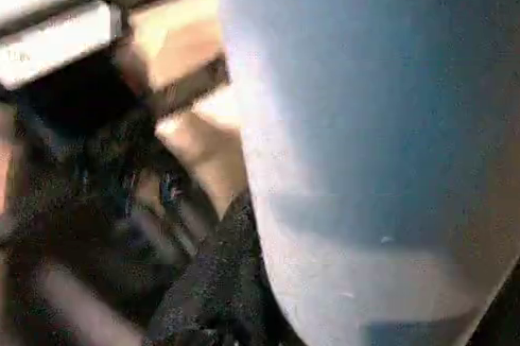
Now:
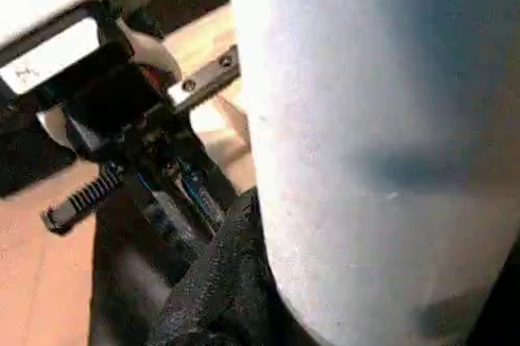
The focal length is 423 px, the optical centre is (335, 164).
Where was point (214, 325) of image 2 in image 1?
on the gripper
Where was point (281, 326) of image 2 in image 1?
on the gripper
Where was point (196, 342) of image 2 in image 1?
on the gripper
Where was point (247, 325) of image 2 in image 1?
on the gripper
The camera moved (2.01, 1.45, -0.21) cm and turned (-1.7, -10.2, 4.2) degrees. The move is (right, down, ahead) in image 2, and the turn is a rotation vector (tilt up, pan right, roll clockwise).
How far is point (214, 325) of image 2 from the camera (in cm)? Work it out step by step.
Same point in image 1: it moves with the camera, so can't triangulate
Depth ≈ 6.5 cm
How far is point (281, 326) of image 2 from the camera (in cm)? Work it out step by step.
Same point in image 1: it moves with the camera, so can't triangulate
Depth ≈ 8.0 cm
